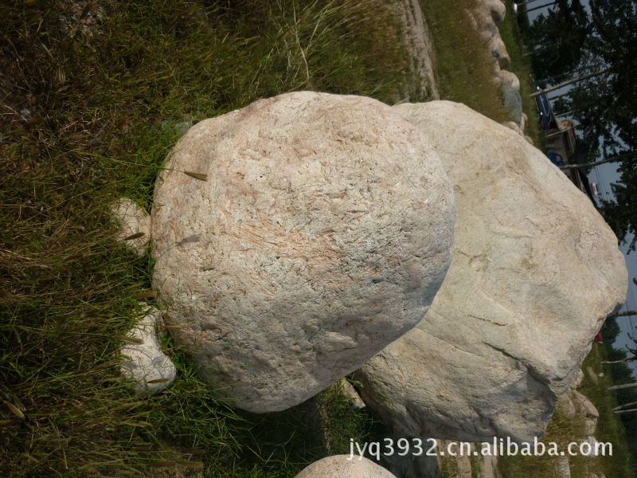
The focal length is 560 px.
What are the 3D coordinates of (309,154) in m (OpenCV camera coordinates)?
(-0.04, -0.36, 2.35)

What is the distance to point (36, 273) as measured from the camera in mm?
2125

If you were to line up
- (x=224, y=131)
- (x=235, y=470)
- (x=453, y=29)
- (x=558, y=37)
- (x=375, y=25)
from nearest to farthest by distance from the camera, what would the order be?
(x=224, y=131) → (x=235, y=470) → (x=375, y=25) → (x=453, y=29) → (x=558, y=37)

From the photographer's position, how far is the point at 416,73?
5.78 meters

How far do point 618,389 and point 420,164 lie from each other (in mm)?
10885

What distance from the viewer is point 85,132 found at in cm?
255

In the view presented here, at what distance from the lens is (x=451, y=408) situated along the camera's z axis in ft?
11.6

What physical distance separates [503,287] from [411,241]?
149 cm

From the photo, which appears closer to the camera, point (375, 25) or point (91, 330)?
point (91, 330)

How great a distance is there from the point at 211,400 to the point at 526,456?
5410 millimetres

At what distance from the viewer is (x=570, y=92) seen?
10.0 meters

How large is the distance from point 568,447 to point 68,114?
7134 millimetres

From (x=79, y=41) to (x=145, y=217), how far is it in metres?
0.87

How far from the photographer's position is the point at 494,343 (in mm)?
3426

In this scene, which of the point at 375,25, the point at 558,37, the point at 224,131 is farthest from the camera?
the point at 558,37

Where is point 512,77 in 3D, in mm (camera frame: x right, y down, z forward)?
(2541, -2113, 7316)

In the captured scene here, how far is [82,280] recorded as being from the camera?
2.35m

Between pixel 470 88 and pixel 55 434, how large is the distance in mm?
6018

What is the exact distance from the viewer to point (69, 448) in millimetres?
2137

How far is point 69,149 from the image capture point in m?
2.50

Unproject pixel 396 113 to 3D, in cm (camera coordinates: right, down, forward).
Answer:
(34, -56, 247)

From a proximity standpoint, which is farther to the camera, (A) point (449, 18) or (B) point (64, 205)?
(A) point (449, 18)

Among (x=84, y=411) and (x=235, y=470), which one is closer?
(x=84, y=411)
